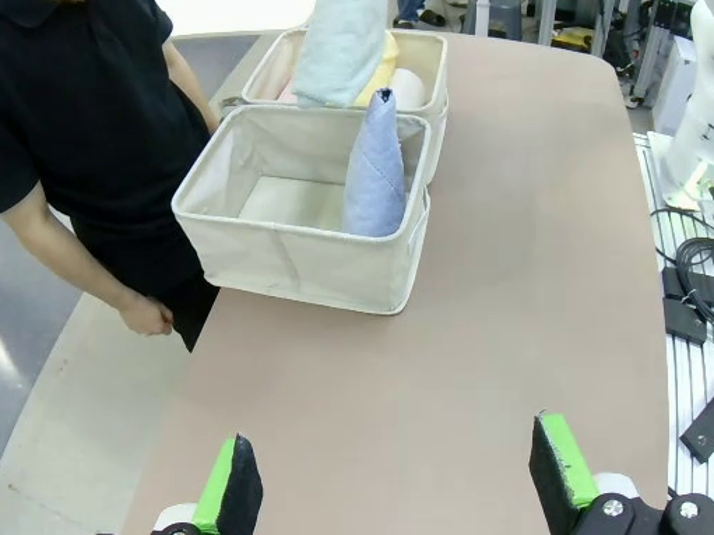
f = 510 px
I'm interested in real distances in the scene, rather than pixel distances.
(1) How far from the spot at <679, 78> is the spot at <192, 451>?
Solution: 233.9 cm
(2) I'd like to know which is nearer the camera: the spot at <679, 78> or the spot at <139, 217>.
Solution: the spot at <139, 217>
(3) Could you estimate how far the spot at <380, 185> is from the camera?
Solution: 59.4 cm
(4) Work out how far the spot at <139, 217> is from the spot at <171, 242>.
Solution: 8.5 cm
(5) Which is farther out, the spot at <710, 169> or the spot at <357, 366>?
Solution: the spot at <710, 169>
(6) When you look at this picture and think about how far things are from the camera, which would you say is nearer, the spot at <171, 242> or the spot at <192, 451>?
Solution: the spot at <192, 451>
